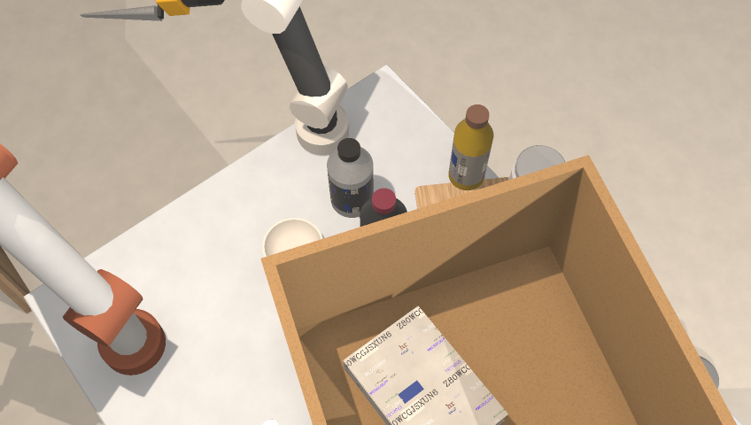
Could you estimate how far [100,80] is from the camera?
235.7 cm

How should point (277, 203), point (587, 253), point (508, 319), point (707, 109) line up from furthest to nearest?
point (707, 109), point (277, 203), point (508, 319), point (587, 253)

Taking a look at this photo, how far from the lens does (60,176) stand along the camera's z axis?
2.212 m

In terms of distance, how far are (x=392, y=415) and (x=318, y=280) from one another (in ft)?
0.634

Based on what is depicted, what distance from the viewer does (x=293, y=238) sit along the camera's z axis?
1.161m

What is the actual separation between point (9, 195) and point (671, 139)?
1.888 m

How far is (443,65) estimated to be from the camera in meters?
2.373

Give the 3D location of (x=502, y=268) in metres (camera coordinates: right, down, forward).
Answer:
(0.176, 0.078, 1.137)

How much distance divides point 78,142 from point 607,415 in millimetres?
1707

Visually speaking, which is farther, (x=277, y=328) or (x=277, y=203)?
(x=277, y=203)

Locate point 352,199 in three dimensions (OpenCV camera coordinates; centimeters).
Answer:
(-3.1, -1.8, 113.1)

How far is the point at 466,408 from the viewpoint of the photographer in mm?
1013

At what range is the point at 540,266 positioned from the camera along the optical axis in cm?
113.7

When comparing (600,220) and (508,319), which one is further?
(508,319)

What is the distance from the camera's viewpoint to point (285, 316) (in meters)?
0.877

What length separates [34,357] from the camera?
1982 millimetres

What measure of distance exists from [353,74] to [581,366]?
1.457 m
